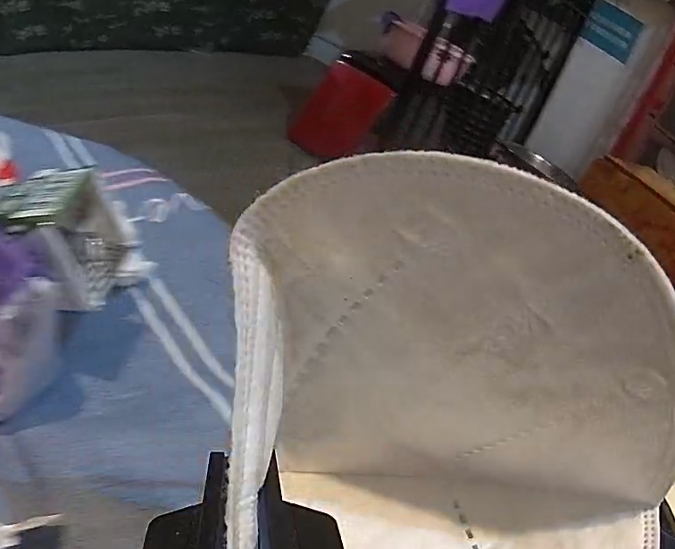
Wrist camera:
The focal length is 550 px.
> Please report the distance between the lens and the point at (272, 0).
2.373 metres.
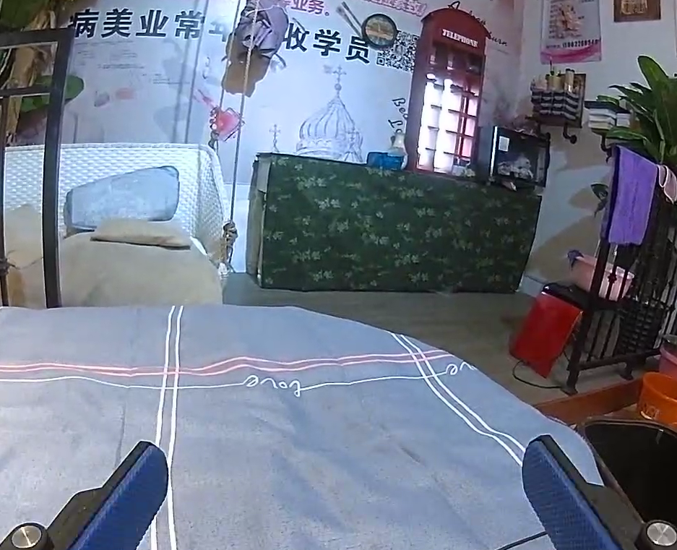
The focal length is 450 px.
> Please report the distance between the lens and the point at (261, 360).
0.497 metres.
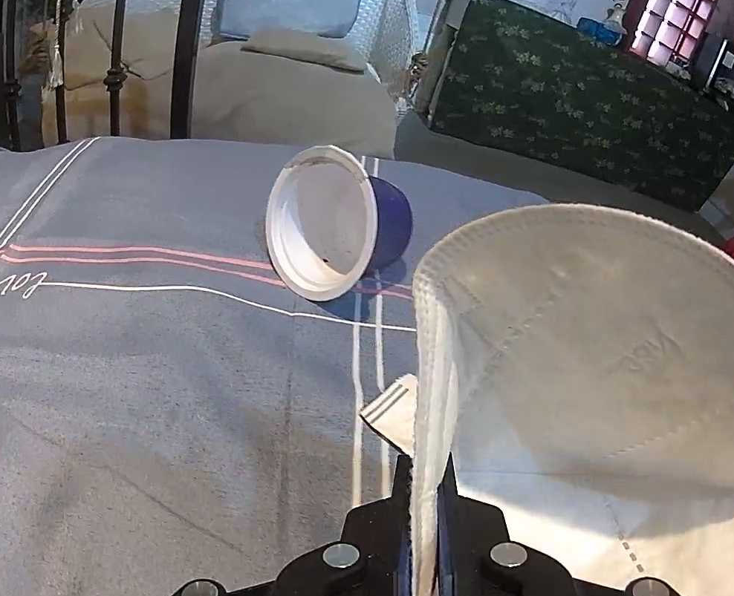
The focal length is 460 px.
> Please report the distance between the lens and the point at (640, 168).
2.076 metres.
